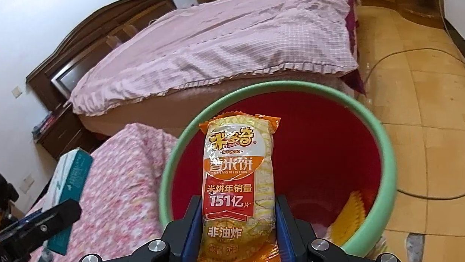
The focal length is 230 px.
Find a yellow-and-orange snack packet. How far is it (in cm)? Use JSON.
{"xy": [239, 186], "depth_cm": 11.0}
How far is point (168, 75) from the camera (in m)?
0.86
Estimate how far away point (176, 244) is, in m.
0.08
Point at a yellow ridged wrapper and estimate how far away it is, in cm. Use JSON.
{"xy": [352, 215], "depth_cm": 27.1}
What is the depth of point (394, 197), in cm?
14.0
